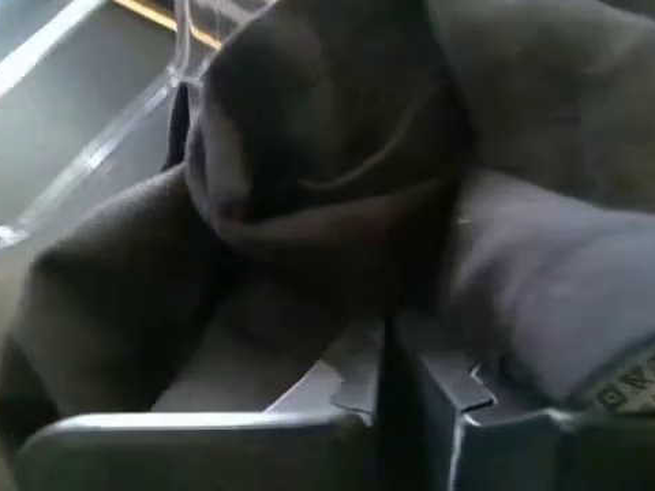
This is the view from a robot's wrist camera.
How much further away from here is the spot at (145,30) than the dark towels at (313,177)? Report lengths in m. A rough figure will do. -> Around 0.09 m deeper.
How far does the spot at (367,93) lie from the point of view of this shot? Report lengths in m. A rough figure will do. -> Estimated at 0.11 m.
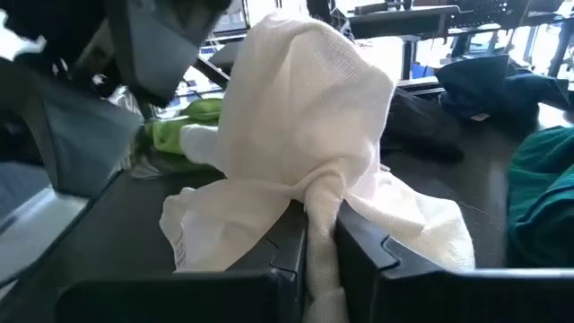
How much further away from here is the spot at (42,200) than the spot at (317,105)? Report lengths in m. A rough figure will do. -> Around 2.08 m deeper.
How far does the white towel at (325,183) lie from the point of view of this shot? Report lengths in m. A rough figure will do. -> Estimated at 0.10 m.
